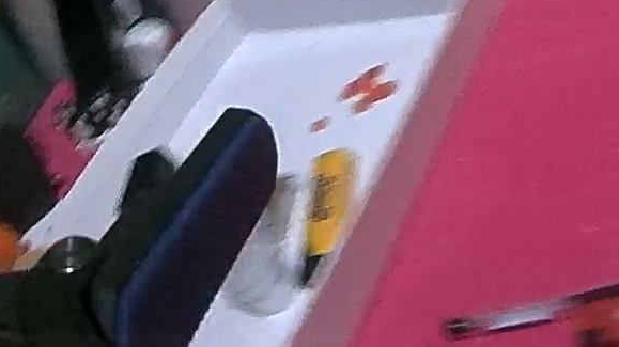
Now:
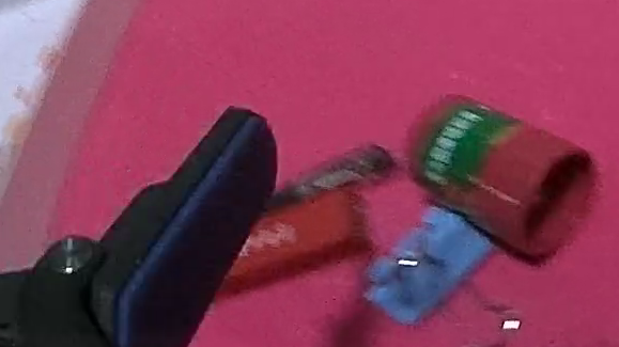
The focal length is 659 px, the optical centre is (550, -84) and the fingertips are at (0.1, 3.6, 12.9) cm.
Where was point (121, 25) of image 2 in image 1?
[470, 69]
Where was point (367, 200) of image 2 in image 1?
out of view
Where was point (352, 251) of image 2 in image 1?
out of view
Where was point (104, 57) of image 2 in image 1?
[450, 98]
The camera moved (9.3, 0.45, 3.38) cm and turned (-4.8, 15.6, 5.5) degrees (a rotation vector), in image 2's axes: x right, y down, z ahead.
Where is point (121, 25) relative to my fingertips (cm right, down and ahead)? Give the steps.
In image 1: (470, 69)
Lens distortion: too large to triangulate
Depth by eye ~ 27.8 cm
Right of the camera ~ -21.7 cm
Down from the camera ~ 5.5 cm
From the fingertips = (right, down, depth) - fingertips = (-21.7, 5.5, 27.8) - (0.1, 3.6, 12.9) = (-21.8, 1.9, 14.9) cm
Would closing now pinch that exact spot? no
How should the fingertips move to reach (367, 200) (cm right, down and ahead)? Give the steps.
In image 1: out of view, so can't triangulate
Depth by eye ~ 17.4 cm
Right of the camera ~ -5.3 cm
Down from the camera ~ 8.3 cm
From the fingertips = (right, down, depth) - fingertips = (-5.3, 8.3, 17.4) - (0.1, 3.6, 12.9) = (-5.4, 4.7, 4.5) cm
Would closing now pinch that exact spot? no
